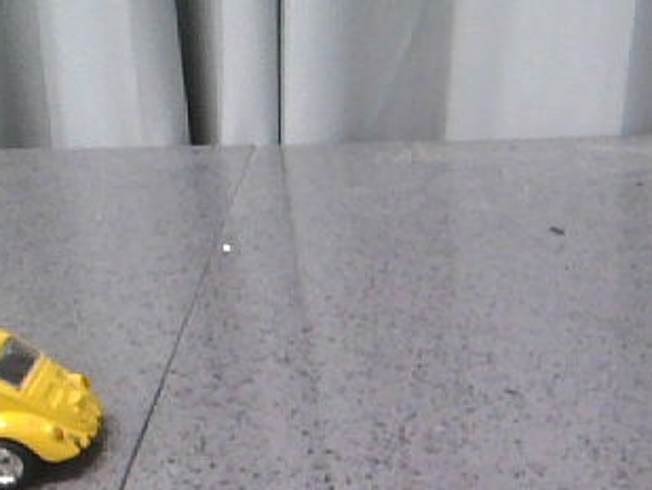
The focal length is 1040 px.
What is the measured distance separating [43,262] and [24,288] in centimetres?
3.1

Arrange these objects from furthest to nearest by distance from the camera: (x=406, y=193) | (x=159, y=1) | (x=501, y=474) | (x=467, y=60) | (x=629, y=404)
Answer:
(x=467, y=60) → (x=159, y=1) → (x=406, y=193) → (x=629, y=404) → (x=501, y=474)

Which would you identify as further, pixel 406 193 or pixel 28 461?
pixel 406 193

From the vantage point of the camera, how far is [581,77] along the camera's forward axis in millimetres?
694

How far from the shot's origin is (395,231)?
0.524 m

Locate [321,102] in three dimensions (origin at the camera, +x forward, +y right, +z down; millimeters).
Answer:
(694, -3, -94)

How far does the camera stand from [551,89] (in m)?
0.705

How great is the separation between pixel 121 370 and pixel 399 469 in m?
0.124

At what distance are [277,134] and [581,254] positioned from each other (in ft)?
0.925

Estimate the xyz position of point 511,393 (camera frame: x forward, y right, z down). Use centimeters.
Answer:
(35.4, 6.4, 5.1)

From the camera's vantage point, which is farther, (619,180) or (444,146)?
(444,146)

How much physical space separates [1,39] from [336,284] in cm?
36.8

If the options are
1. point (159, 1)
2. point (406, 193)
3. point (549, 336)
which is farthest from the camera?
point (159, 1)

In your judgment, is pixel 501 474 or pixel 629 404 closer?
pixel 501 474

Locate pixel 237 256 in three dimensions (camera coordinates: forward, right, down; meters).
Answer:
(0.496, -0.042, 0.006)

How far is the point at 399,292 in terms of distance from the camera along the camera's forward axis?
445 mm

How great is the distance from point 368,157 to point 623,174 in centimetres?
15.7

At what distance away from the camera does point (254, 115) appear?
695 millimetres

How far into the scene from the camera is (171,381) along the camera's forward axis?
0.374 meters

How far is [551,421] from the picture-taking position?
335 millimetres

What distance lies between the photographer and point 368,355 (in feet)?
1.271

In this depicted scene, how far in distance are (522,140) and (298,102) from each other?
14.9 cm

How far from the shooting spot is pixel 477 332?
1.325ft
